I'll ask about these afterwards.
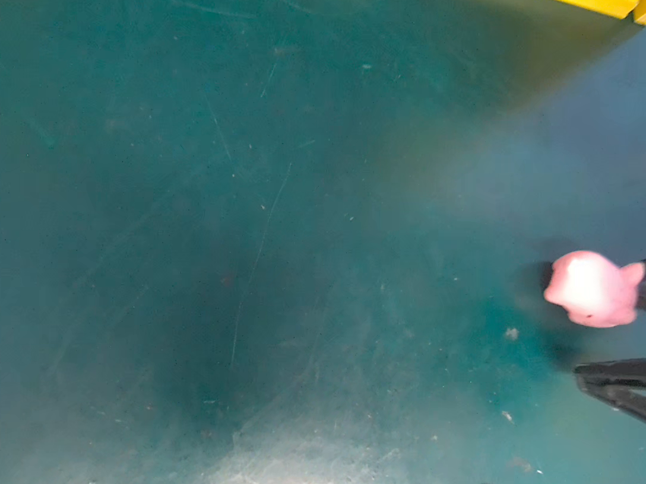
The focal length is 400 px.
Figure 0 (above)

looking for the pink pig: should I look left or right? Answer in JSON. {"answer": "right"}
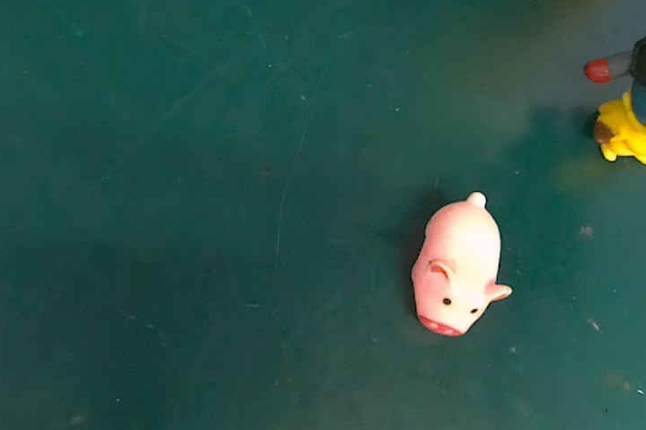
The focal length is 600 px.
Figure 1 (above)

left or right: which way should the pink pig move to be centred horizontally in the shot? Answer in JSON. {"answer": "left"}
